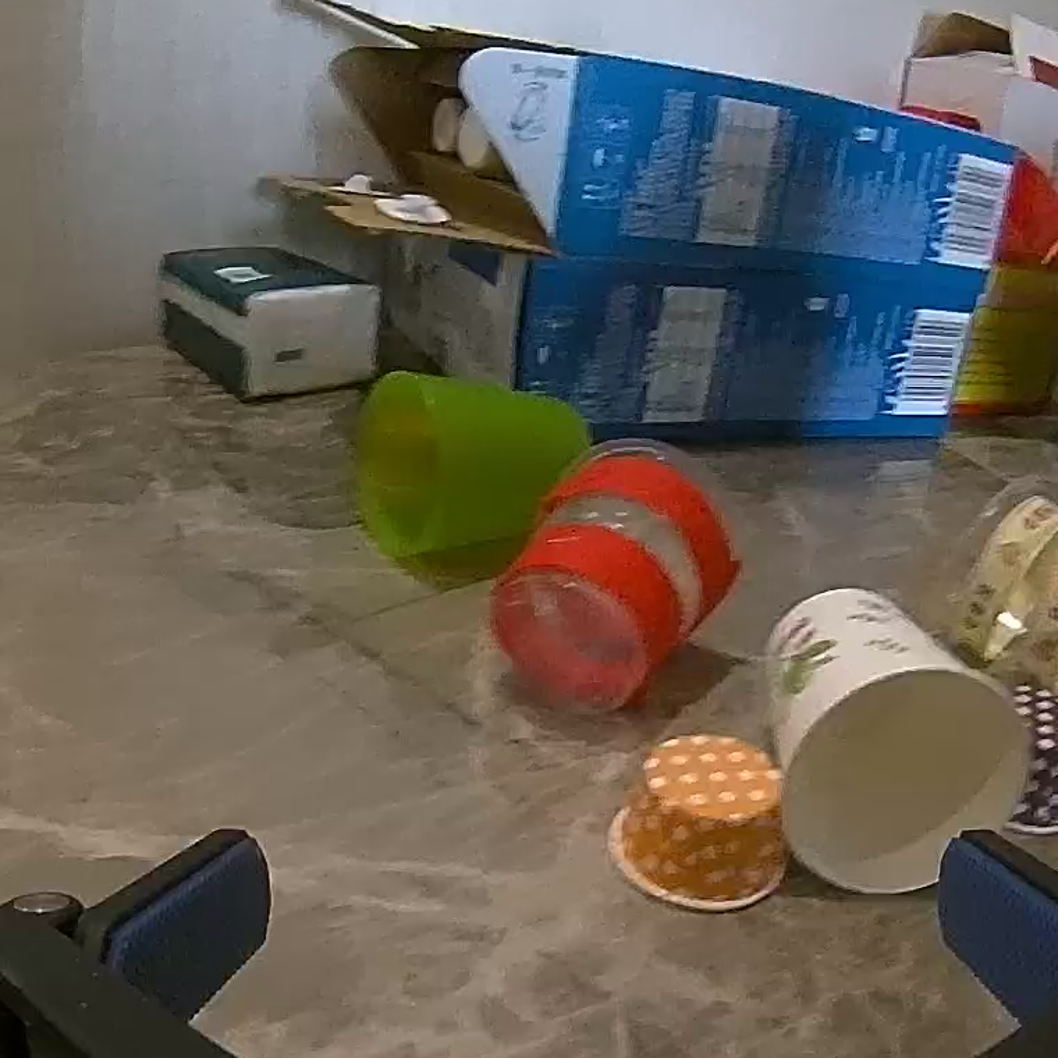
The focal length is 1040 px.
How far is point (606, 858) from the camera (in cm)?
28.1
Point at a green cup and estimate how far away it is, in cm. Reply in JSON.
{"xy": [458, 465], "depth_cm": 38.7}
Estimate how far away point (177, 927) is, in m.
0.107
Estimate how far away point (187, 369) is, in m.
0.596
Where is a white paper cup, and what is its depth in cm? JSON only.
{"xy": [898, 748], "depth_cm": 26.3}
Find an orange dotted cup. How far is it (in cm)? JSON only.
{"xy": [698, 830], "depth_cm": 26.1}
